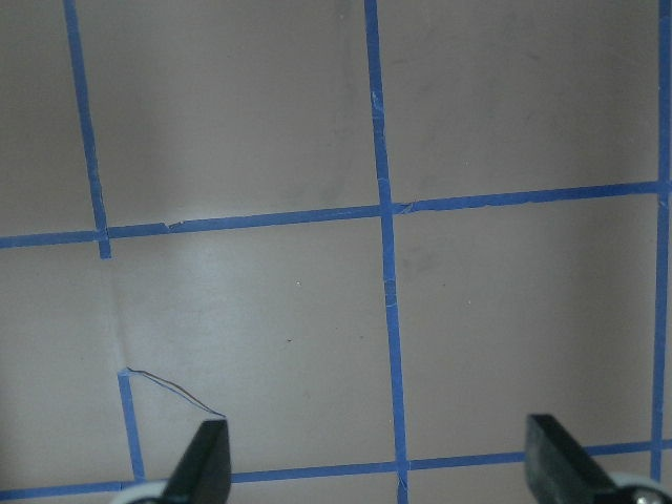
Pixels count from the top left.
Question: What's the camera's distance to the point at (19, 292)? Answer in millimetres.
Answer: 432 mm

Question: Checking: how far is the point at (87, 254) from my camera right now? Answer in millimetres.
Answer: 427 mm

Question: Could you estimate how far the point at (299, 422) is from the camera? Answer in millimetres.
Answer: 452 mm

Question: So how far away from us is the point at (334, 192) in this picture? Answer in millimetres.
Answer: 418 mm

